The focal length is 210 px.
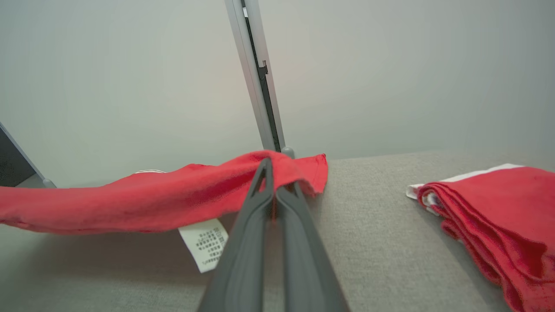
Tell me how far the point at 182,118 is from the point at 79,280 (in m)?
0.501

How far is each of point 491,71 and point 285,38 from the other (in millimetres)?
502

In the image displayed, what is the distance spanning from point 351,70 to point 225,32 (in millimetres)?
331

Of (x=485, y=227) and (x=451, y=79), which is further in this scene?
(x=451, y=79)

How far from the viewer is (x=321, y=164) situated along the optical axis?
1.128 ft

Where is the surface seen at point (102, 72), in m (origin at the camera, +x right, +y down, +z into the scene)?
(-0.513, -0.237, 0.607)

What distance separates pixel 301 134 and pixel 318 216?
1.389ft

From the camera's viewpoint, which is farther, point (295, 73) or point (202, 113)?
point (202, 113)

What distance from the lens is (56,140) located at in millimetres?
749

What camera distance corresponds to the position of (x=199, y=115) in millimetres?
642

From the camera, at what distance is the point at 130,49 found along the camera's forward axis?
56.9cm

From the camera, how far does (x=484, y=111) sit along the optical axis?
529mm

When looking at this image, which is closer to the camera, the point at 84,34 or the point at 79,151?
the point at 84,34

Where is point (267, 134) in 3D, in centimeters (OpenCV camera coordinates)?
(-2.8, -5.7, 65.0)

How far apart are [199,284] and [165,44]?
1.929 ft

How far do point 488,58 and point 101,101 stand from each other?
106.5cm

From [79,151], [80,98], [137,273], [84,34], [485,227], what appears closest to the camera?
[485,227]

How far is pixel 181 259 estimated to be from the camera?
22.1 centimetres

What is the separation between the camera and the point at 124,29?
545 mm

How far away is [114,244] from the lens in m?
0.262

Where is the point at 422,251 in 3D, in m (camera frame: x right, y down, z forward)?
(0.128, 0.087, 0.181)

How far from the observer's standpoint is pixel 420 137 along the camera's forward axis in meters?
0.590

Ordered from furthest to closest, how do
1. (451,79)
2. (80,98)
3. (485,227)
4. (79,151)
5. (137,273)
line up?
(79,151), (80,98), (451,79), (137,273), (485,227)
